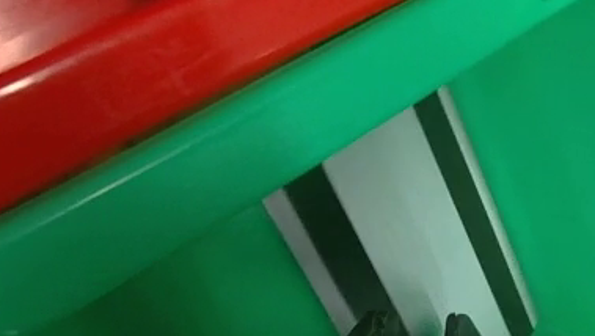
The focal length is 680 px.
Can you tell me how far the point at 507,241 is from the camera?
181 millimetres

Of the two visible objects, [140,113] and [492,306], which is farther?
[492,306]

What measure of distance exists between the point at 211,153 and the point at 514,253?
130 millimetres

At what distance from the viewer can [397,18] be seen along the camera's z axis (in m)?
0.081

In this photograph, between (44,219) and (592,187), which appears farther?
(592,187)

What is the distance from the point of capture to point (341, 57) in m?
0.078

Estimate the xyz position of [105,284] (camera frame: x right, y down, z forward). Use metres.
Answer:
(-0.018, 0.011, 0.070)

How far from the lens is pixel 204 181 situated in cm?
7.3

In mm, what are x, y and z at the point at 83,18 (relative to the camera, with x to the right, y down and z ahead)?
(-39, -28, 143)

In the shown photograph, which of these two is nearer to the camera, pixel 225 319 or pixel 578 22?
pixel 578 22

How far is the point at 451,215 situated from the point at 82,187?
4.77 inches

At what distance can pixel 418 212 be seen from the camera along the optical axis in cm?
17.0

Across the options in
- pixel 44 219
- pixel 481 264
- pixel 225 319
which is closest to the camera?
pixel 44 219

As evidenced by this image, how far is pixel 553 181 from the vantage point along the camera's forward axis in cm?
15.1

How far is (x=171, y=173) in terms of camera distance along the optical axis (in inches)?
2.82

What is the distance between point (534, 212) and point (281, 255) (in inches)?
2.49

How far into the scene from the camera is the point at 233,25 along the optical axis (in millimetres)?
74

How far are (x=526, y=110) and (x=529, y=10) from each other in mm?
62

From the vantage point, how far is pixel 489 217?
0.583 feet

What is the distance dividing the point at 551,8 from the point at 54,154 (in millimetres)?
64

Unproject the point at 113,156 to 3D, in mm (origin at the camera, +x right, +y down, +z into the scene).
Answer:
(-17, -1, 71)

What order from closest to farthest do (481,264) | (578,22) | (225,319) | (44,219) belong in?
(44,219) < (578,22) < (225,319) < (481,264)
